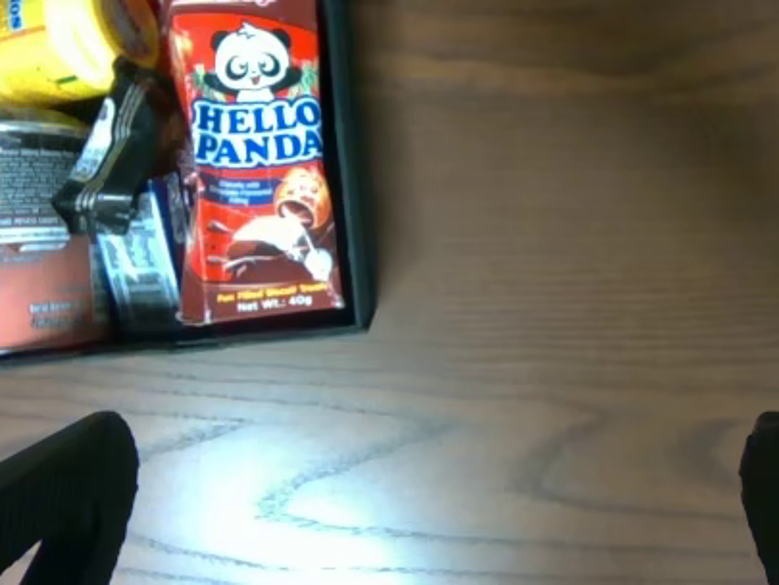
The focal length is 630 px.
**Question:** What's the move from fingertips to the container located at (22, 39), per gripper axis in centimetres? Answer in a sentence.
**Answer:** The gripper-frame move from the fingertips to the container located at (22, 39) is 17.8 cm to the left, 3.8 cm up and 20.2 cm forward.

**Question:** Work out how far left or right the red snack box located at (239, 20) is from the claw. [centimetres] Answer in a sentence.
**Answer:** The off-center distance of the red snack box from the gripper centerline is 8.0 cm to the left.

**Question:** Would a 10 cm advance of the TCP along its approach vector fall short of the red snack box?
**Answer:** Yes

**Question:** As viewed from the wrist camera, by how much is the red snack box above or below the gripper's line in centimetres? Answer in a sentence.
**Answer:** In the tool frame, the red snack box's up/down displacement from the approach line is 4.6 cm up.

